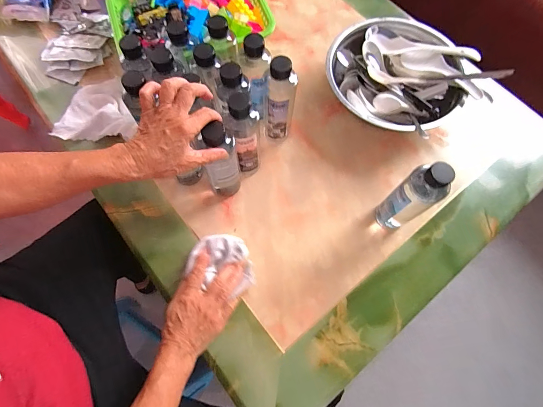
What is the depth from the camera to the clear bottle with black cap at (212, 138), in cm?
48.7
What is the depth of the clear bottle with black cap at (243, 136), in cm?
50.2
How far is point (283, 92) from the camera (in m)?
0.504
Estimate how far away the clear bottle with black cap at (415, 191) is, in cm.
47.0
